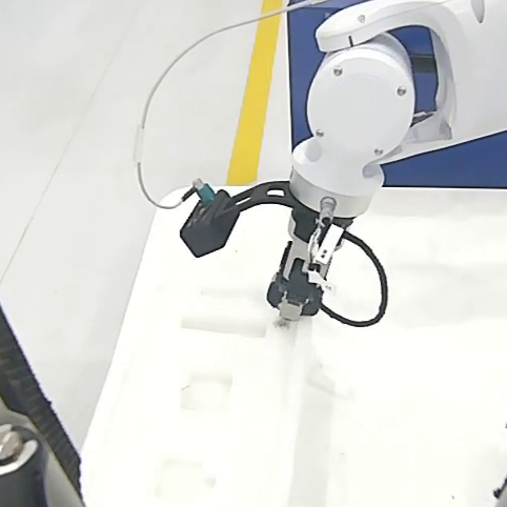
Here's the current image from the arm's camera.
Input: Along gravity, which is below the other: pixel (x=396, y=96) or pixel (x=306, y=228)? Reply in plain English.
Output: The one that's lower is pixel (x=306, y=228).
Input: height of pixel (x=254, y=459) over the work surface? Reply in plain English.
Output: Relative to the work surface, the height of pixel (x=254, y=459) is 37 mm.
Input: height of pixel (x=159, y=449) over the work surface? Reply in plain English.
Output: Pixel (x=159, y=449) is 36 mm above the work surface.
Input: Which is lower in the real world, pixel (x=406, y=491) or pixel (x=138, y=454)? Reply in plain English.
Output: Of pixel (x=406, y=491) and pixel (x=138, y=454), pixel (x=406, y=491) is lower.
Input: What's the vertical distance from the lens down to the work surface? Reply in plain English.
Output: The camera is 494 mm above the work surface.
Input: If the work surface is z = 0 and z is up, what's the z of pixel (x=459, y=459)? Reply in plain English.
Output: Pixel (x=459, y=459) is 0 mm above the work surface.
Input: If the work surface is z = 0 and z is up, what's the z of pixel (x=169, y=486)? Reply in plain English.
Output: Relative to the work surface, the height of pixel (x=169, y=486) is 34 mm.
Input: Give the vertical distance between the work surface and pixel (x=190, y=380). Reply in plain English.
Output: Measured up from the work surface, pixel (x=190, y=380) is at 33 mm.
